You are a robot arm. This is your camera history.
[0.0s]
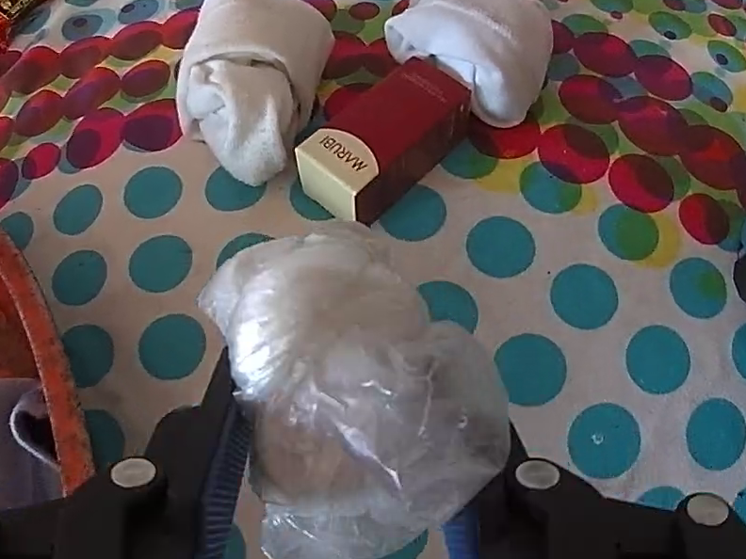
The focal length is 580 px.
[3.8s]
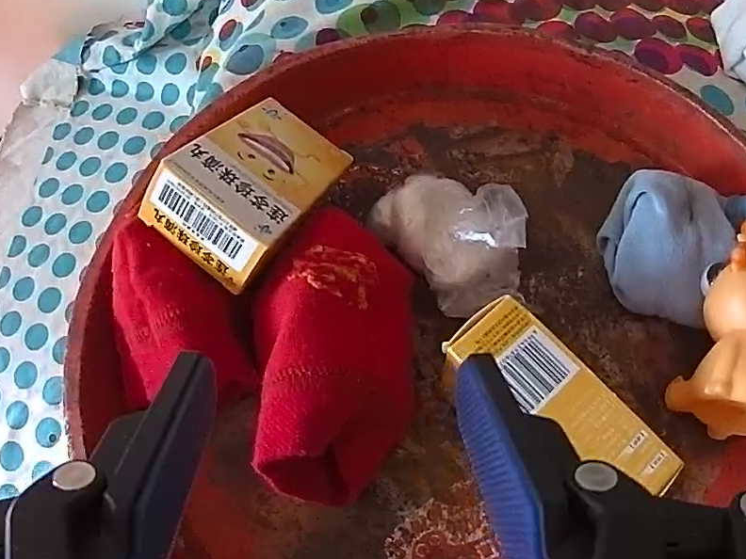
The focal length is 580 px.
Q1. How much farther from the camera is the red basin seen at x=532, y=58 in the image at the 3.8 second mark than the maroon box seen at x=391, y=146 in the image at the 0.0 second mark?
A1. 9.8 cm

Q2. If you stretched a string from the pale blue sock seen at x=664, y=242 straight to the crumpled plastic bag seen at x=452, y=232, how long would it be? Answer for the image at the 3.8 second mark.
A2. 8.7 cm

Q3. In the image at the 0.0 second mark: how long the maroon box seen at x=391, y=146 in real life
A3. 6.5 cm

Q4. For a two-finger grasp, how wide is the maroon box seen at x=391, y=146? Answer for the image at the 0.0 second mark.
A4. 3.5 cm

